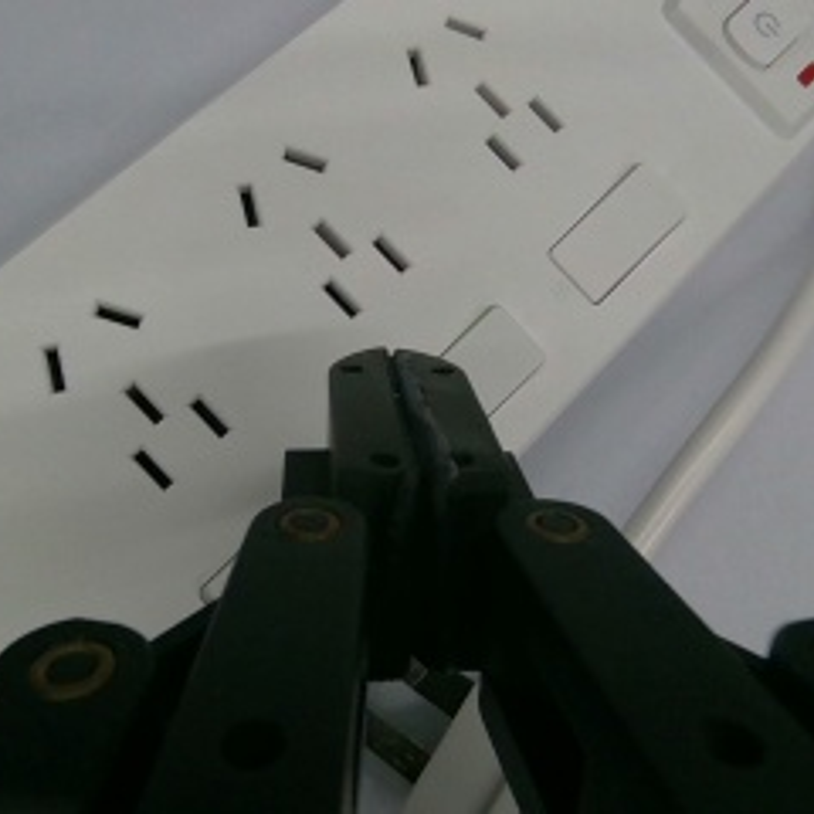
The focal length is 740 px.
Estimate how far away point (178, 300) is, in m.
0.127
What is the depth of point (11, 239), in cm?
14.9
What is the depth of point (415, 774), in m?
0.134
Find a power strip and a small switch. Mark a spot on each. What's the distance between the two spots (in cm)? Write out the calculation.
Power strip: at (459, 184), depth ≈ 13.9 cm
Small switch: at (629, 222), depth ≈ 14.4 cm
Gap across the image ≈ 3.5 cm
Depth gap = 14.4 - 13.9 = 0.5 cm
Straight-line distance = √(gap across the image² + depth gap²) = √(3.5² + 0.5²) = 3.5 cm
